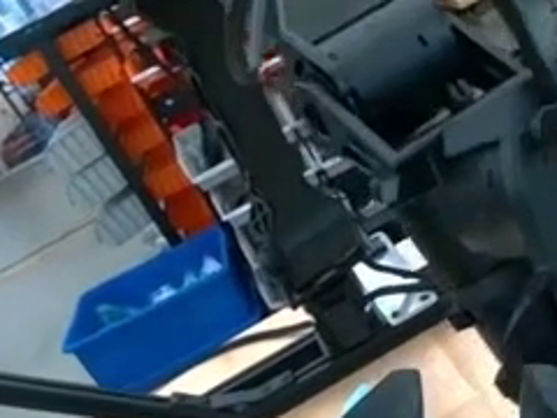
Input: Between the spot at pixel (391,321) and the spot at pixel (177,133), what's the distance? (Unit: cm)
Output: 190.6 cm
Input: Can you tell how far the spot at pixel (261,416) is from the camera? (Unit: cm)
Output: 67.0 cm
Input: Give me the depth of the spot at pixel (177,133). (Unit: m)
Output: 2.499 m
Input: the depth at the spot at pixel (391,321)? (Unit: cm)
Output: 66.9 cm
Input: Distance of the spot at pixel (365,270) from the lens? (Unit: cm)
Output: 73.8 cm
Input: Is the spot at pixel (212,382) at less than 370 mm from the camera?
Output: no
